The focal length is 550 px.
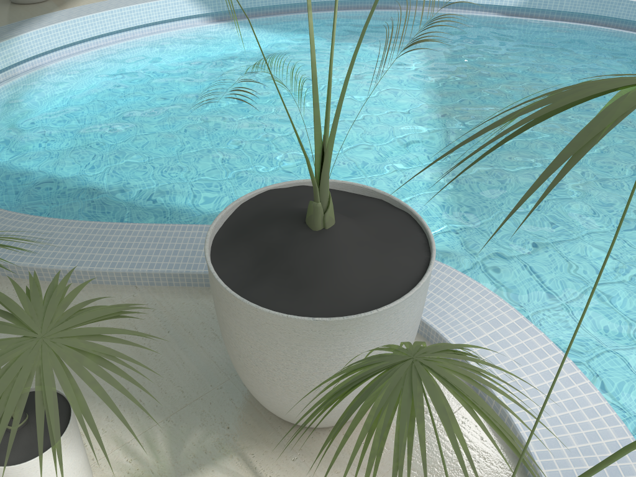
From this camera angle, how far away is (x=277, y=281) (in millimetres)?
1447

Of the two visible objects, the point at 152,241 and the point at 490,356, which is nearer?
the point at 490,356

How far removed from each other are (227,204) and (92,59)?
298cm

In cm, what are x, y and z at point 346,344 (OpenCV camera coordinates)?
(7, 27, 140)

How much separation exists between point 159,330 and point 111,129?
8.11ft

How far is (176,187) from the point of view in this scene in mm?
3495

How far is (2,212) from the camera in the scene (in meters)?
2.66

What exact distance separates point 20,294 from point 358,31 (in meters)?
5.69

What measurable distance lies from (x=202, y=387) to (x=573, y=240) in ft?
7.37

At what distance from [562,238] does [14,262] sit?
9.15 ft

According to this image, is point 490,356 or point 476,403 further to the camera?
point 490,356

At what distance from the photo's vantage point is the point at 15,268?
236 centimetres

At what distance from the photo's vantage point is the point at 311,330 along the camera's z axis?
1357mm

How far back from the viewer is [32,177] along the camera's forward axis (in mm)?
3569

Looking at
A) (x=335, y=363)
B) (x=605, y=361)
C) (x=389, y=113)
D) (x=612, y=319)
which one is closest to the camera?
(x=335, y=363)

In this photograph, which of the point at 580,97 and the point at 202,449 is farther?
the point at 202,449

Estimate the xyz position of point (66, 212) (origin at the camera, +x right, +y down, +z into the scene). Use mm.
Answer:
(-1484, -152, 3254)

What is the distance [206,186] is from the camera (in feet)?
11.5

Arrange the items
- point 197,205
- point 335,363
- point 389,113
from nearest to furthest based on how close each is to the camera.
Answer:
point 335,363
point 197,205
point 389,113

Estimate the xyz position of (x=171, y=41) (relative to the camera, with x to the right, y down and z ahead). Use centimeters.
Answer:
(-154, -206, 577)

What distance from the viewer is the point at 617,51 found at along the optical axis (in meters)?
5.72

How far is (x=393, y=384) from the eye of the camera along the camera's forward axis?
37.7 inches

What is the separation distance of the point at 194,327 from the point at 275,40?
14.6 ft
